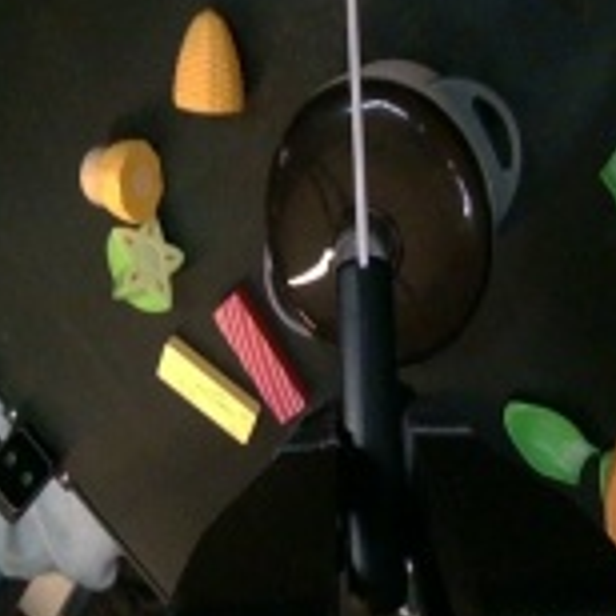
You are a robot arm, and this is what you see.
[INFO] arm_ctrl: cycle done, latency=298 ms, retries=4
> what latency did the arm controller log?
298 ms
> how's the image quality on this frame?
It's dim and somewhat soft, with low resolution and a few bright reflections.
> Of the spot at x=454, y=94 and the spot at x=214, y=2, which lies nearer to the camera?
The spot at x=454, y=94
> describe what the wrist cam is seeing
A dark gripper is over a lidded pot on a dark surface, with toy food such as a corn piece and a star-shaped slice, plus a yellow and a red striped block around it.
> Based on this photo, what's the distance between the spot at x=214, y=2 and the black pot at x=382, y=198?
0.139 m
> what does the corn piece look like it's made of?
Probably plastic
